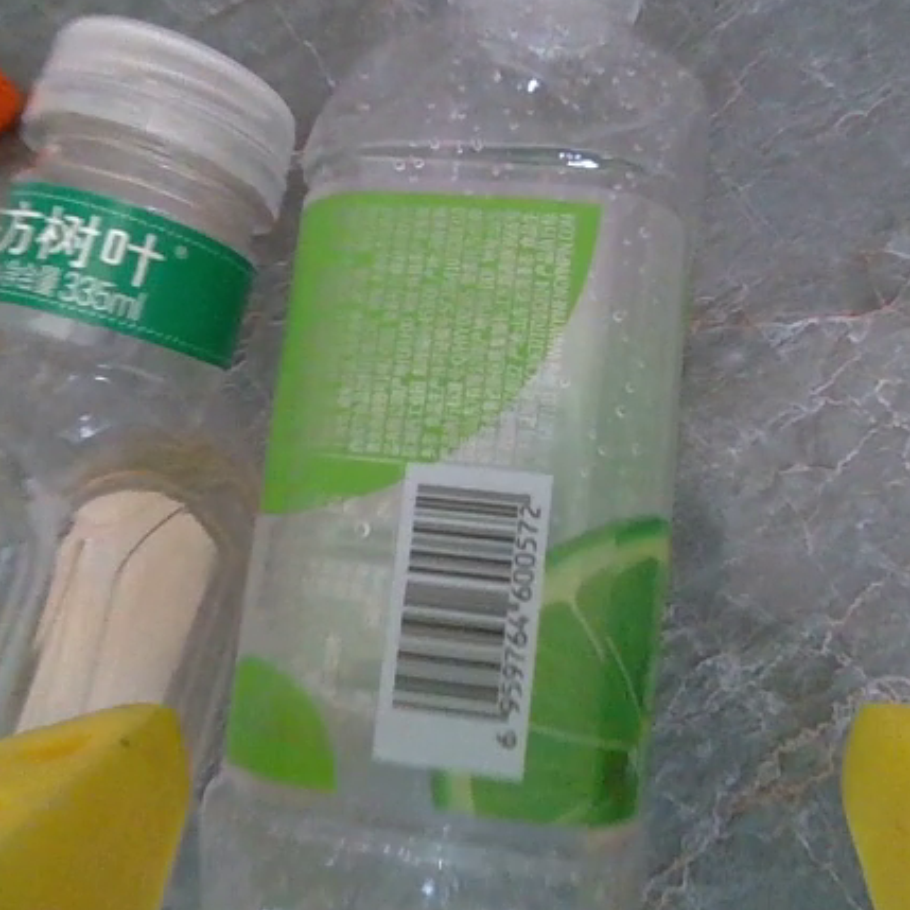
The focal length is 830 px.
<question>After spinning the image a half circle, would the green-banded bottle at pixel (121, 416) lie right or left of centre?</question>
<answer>right</answer>
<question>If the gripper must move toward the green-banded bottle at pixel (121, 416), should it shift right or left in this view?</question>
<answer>left</answer>
